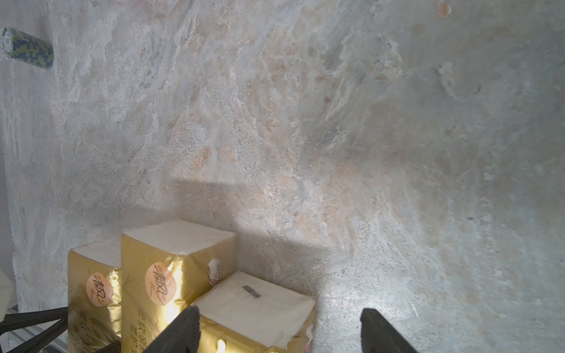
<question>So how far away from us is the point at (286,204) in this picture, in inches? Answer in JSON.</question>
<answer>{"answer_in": 7.9}</answer>
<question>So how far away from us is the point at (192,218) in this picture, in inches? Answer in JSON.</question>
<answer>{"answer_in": 9.9}</answer>
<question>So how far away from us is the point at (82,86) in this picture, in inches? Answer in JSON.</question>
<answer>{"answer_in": 13.6}</answer>
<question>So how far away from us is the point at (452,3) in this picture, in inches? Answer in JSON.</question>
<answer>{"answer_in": 6.0}</answer>
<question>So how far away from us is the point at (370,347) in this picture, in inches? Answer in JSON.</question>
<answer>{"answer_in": 3.2}</answer>
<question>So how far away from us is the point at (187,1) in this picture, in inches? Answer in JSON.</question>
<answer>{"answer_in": 9.8}</answer>
